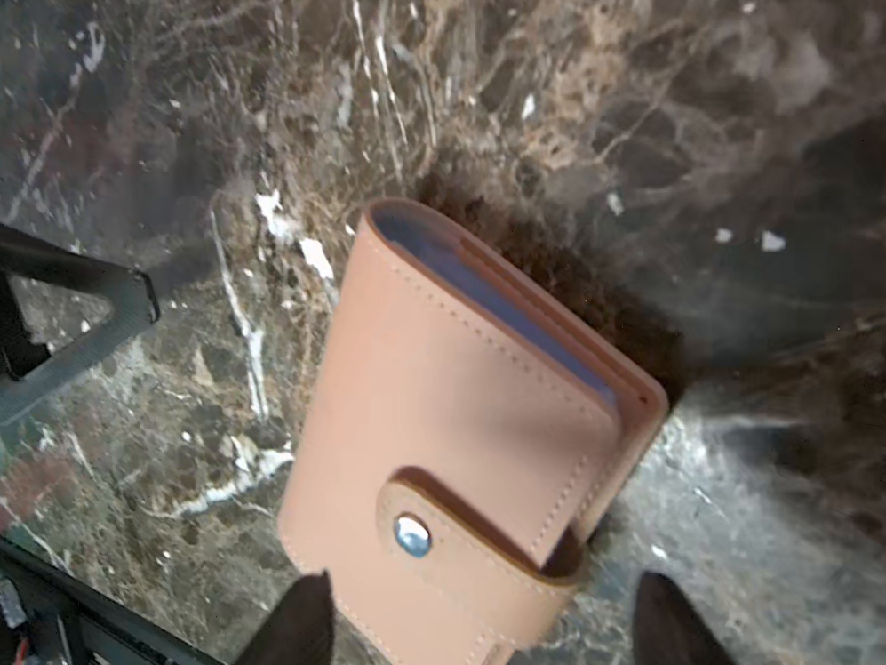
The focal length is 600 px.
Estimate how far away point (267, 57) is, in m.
0.18
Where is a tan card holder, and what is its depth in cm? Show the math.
Position in the image: (480, 420)
Endpoints: (322, 368), (582, 572)
Apparent size = √((582 − 322)² + (572 − 368)²) = 330 px
Physical size ≈ 7.3 cm
Depth = focal length × physical size ÷ apparent size = 600 × 7.3 ÷ 330 = 13.3 cm
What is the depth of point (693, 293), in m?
0.11
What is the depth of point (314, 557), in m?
0.17
